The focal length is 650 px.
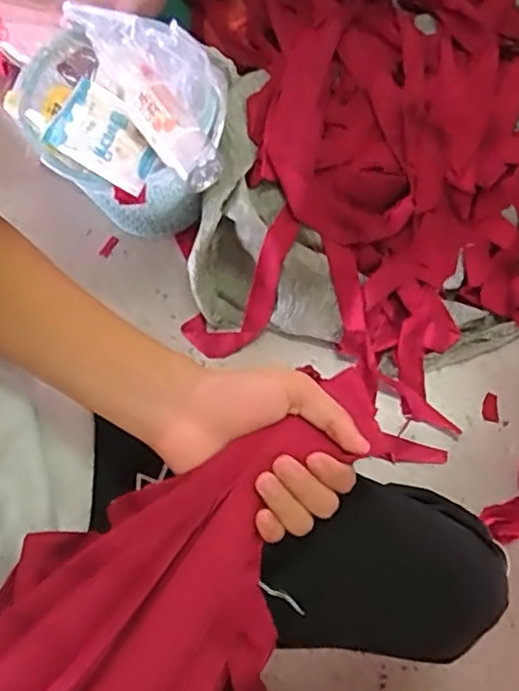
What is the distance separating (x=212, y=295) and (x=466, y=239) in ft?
1.419

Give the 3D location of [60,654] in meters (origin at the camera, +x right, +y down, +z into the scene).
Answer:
(-0.118, 0.189, 0.391)

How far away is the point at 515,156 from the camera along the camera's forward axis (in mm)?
992

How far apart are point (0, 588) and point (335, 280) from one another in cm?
72.3

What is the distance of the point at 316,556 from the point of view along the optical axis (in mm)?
461

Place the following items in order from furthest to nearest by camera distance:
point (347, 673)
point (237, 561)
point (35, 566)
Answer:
point (347, 673) → point (35, 566) → point (237, 561)

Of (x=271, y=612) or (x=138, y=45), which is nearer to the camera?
(x=271, y=612)

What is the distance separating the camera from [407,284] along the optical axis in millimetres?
1042

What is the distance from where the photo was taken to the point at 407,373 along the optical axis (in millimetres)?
1063

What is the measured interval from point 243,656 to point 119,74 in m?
0.772

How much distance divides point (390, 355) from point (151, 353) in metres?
0.707

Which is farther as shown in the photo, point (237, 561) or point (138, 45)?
point (138, 45)

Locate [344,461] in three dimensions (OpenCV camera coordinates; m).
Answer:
(0.057, 0.077, 0.408)

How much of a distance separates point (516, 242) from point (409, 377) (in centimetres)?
27.9

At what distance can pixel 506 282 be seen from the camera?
1.039 metres

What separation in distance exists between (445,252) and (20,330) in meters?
0.768

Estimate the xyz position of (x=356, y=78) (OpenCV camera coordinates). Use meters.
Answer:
(0.163, -0.416, 1.056)

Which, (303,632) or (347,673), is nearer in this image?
(303,632)

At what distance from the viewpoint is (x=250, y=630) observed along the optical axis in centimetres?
44.5

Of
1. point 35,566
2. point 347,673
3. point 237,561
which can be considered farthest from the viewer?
point 347,673

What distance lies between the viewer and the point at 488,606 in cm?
45.6

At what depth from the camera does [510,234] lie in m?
1.024

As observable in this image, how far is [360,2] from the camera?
114.6cm
